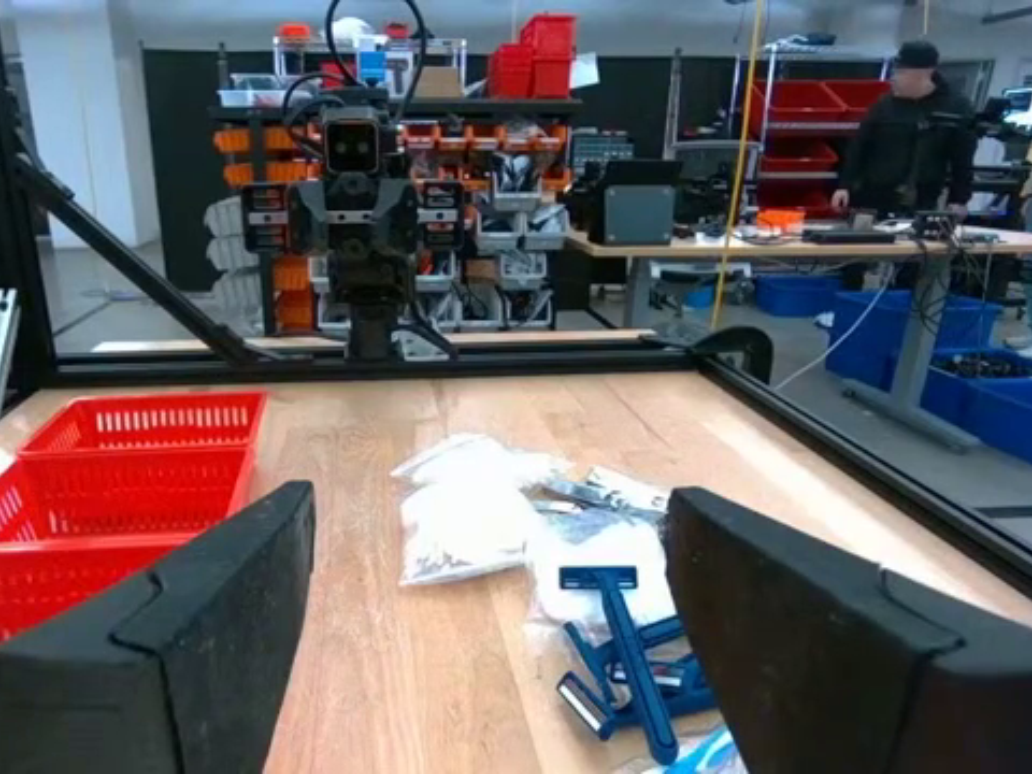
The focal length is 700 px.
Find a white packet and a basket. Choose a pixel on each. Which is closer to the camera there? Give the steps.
White packet: pixel (467, 517), depth ≈ 43.2 cm
Basket: pixel (185, 420), depth ≈ 54.8 cm
Depths: 43.2 < 54.8
Closer: white packet
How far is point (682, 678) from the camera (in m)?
0.319
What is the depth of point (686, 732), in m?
0.301
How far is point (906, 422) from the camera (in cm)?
278.1
